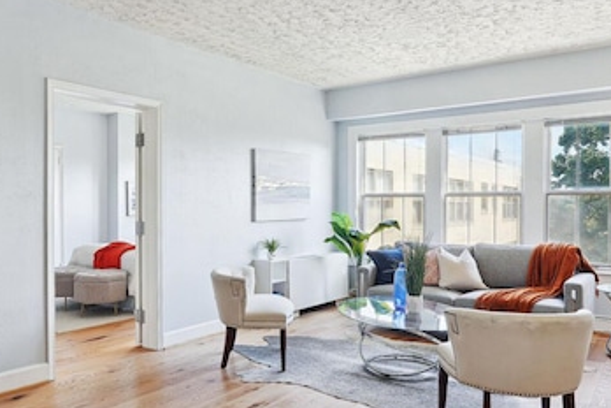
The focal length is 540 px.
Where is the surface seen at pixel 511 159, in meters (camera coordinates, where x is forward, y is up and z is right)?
(6.05, 0.48, 2.22)

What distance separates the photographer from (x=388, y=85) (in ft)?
21.4

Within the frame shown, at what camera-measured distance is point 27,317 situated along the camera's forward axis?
360 centimetres

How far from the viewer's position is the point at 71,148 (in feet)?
25.6

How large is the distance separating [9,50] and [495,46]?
409 centimetres

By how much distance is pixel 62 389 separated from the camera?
355 cm

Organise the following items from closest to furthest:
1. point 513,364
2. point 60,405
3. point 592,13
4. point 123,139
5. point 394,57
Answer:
1. point 513,364
2. point 60,405
3. point 592,13
4. point 394,57
5. point 123,139

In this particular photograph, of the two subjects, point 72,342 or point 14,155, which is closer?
point 14,155

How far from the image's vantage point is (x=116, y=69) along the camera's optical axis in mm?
4257

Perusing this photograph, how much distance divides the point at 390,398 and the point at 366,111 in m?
3.98

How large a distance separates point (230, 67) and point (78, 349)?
3.03 m

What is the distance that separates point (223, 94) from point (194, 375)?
9.03 feet

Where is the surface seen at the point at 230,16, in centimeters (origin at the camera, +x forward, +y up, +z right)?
(420, 145, -59)

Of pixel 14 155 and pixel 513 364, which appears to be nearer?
pixel 513 364

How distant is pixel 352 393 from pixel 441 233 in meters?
3.25

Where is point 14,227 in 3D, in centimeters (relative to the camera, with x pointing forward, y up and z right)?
(354, -16, -197)

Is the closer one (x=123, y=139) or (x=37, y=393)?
(x=37, y=393)

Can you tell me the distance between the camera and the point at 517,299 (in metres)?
4.72

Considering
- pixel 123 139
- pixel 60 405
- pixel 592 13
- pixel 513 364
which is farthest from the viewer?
pixel 123 139

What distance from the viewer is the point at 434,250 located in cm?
572

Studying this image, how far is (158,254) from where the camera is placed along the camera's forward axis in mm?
4610

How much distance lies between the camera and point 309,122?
21.8ft

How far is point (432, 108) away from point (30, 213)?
4.40 m
